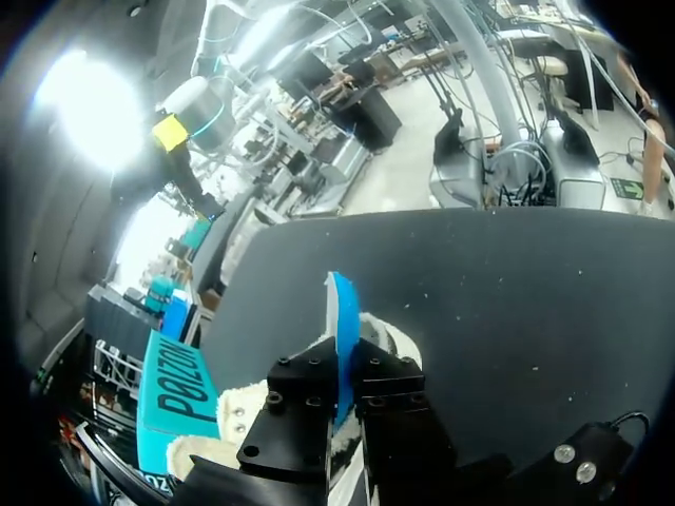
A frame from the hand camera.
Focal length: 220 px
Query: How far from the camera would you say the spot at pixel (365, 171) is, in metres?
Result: approximately 1.930 m
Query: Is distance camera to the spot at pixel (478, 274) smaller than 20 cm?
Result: yes
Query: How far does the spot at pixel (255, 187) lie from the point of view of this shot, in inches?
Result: approximately 44.8 in
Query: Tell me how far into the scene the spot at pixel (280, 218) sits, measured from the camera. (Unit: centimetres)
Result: approximately 128.4 cm
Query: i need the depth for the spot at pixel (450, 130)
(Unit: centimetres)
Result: approximately 73.9 cm
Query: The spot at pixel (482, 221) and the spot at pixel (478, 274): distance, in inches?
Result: approximately 2.1 in
